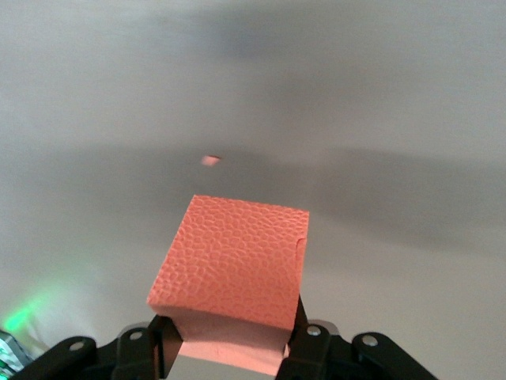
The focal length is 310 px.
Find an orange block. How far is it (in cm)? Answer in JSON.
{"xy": [227, 284], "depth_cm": 12.4}
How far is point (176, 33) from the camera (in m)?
0.220
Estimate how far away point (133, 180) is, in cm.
31.6
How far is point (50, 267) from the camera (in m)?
0.488
